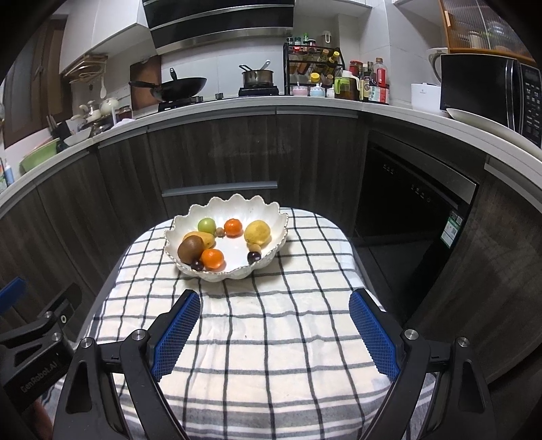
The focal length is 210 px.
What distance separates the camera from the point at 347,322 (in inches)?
12.61

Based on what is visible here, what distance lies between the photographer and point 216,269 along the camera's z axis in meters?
0.427

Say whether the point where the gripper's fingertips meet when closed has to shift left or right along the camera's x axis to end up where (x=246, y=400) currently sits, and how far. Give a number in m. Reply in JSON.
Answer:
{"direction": "left", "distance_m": 0.040}

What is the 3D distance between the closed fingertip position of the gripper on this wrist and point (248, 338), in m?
0.226

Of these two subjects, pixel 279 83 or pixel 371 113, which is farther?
pixel 279 83

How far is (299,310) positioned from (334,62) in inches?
50.36

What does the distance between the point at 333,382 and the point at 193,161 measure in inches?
37.20

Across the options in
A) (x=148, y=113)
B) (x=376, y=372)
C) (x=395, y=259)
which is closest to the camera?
(x=376, y=372)

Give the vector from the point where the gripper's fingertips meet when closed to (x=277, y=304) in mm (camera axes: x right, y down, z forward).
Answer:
(4, 93, 232)

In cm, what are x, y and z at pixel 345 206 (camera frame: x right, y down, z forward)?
(36.6, -13.5, 102.8)

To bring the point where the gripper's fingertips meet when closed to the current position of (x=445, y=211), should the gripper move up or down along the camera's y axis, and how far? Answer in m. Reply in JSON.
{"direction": "up", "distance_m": 0.090}

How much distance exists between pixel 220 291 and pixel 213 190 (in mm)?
666

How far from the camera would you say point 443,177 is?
0.377m

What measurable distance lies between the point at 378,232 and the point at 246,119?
0.724 meters

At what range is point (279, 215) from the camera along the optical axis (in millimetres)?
492

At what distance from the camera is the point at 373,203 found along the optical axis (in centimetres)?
82.6

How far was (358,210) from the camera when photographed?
1.014 m

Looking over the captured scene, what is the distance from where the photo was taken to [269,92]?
85.9 cm

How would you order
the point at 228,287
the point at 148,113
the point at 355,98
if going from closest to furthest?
the point at 228,287 < the point at 355,98 < the point at 148,113

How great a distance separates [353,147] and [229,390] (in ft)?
3.170

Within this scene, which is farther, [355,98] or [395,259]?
[355,98]

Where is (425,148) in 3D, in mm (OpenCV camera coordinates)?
(416, -234, 429)

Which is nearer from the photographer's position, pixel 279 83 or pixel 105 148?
pixel 105 148

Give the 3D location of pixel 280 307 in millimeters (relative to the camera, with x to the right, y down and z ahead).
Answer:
(10, 133, 355)

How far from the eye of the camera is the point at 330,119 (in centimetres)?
77.3

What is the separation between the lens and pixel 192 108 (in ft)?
2.309

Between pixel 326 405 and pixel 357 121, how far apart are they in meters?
0.967
